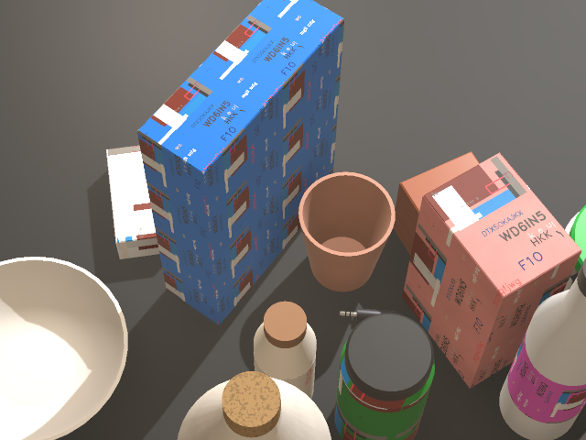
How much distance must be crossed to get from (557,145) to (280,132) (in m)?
0.320

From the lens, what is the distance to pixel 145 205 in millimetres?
999

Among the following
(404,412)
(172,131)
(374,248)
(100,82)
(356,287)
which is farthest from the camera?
(100,82)

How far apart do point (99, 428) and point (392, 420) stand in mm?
235

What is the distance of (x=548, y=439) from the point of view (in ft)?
3.061

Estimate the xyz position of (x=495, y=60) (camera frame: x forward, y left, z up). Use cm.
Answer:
(111.0, -18.4, 14.4)

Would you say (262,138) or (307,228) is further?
(307,228)

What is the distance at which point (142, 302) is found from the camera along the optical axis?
989mm

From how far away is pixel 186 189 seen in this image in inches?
31.96

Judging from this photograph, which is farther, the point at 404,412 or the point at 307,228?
the point at 307,228

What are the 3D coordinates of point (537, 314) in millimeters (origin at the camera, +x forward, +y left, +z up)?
(828, -166, -64)

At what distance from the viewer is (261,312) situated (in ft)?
3.236

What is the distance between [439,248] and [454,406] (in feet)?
0.486

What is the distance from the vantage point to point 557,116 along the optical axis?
3.547ft

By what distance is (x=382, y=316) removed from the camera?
2.762 ft

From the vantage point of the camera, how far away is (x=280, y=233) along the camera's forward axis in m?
0.983

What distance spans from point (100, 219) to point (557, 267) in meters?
0.396
